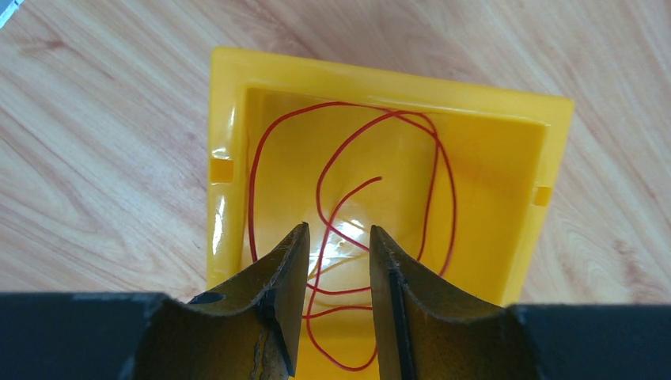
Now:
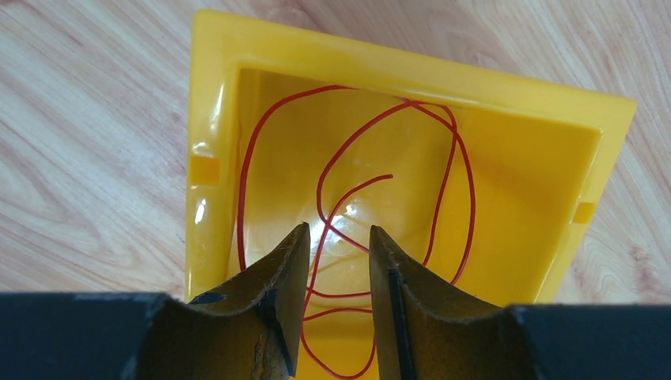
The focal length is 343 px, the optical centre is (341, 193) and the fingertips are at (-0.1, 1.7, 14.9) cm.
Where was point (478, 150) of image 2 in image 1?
[456, 152]
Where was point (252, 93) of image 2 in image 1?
[257, 111]
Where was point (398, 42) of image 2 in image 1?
[382, 63]
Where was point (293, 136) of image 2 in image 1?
[293, 147]
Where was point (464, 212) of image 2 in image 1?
[448, 209]
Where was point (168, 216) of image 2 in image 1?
[186, 224]
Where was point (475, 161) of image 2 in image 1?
[454, 162]
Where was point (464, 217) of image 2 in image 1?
[449, 213]
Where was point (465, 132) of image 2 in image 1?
[445, 138]
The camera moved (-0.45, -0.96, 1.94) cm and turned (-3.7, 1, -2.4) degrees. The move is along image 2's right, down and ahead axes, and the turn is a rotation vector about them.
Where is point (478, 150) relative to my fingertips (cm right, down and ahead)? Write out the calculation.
In image 1: (456, 152)
Lens distortion: small
With the camera's turn undone = (456, 152) rotated by (3.7, -1, 2.4) degrees = (453, 134)
Disparity in x = 453 - 478 = -25 px
Pixels from centre = 453 - 341 = 112 px
Depth = (focal length * move right - pixels from centre * move ahead) / disparity = (343 * (-0.45) - 112 * 1.94) / (-25) = (-154.35 - 217.28) / (-25) = -371.63 / (-25) = 14.9 cm
Right of the camera = (x - centre x) * depth / focal length = (478 - 341) * 14.9 / 343 = 6.0 cm
Down from the camera = (y - centre y) * depth / focal length = (150 - 193) * 14.9 / 343 = -1.9 cm
Offset = (right, down, depth) - fingertips = (6.0, -1.9, 14.9) - (-0.1, 1.7, 14.9) = (6.1, -3.6, 0.0) cm
Between the fingers? no
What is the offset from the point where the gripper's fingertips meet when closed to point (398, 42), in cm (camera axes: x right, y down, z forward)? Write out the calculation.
In image 1: (382, 63)
Lens distortion: small
With the camera's turn undone = (382, 63) rotated by (3.7, -1, 2.4) degrees = (383, 39)
Disparity in x = 383 - 398 = -15 px
Pixels from centre = 383 - 341 = 42 px
Depth = (focal length * move right - pixels from centre * move ahead) / disparity = (343 * (-0.45) - 42 * 1.94) / (-15) = (-154.35 - 81.48) / (-15) = -235.83 / (-15) = 15.7 cm
Right of the camera = (x - centre x) * depth / focal length = (398 - 341) * 15.7 / 343 = 2.6 cm
Down from the camera = (y - centre y) * depth / focal length = (42 - 193) * 15.7 / 343 = -6.9 cm
Offset = (right, down, depth) - fingertips = (2.6, -6.9, 15.7) - (-0.1, 1.7, 14.9) = (2.7, -8.6, 0.8) cm
Between the fingers? no
